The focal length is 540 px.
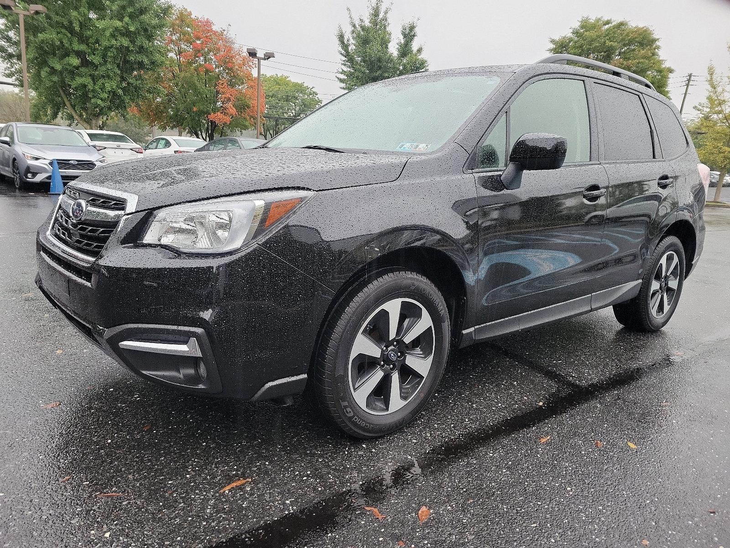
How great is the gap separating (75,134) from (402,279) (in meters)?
13.7

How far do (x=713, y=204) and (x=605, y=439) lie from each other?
2939cm

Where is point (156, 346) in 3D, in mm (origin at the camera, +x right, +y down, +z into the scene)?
(-785, 274, 2033)

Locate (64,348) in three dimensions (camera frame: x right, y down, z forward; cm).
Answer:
(-193, 48, 347)

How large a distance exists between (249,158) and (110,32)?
82.8 ft

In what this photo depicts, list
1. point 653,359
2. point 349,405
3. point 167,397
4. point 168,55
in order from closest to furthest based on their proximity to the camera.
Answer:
point 349,405, point 167,397, point 653,359, point 168,55

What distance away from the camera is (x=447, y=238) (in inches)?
98.6

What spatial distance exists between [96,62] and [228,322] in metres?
26.6

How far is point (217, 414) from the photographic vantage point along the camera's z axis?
2.69m

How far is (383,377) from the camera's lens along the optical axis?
2502 millimetres

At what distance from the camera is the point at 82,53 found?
24.7 meters

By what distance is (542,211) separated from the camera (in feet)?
9.62

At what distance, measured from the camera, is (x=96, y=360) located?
331cm

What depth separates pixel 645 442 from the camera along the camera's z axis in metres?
2.65

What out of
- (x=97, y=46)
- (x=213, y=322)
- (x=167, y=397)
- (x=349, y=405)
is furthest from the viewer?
(x=97, y=46)

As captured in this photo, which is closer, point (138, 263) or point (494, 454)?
point (138, 263)

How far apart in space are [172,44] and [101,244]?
35.6m

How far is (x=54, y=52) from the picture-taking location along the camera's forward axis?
24453mm

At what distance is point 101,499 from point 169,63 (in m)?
33.4

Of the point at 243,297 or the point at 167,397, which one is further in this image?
the point at 167,397

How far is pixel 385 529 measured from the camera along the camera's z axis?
76.9 inches

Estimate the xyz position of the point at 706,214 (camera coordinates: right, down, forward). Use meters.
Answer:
(12.82, -2.23, 20.30)

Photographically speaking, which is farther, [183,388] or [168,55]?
[168,55]
